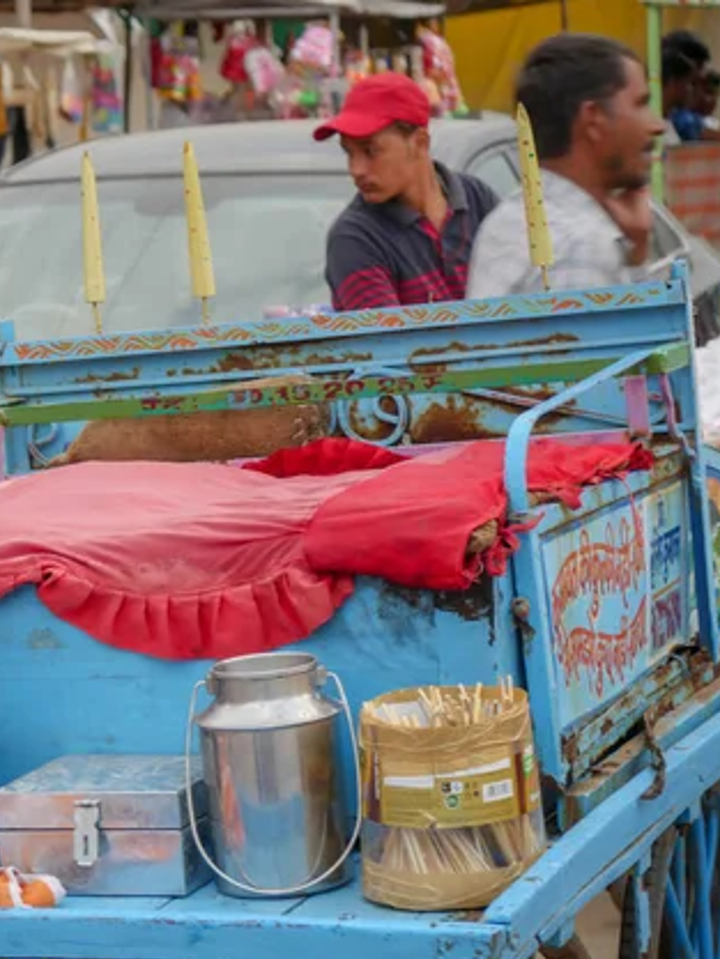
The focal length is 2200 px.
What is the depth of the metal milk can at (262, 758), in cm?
275.0
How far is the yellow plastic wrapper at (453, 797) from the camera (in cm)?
262.7
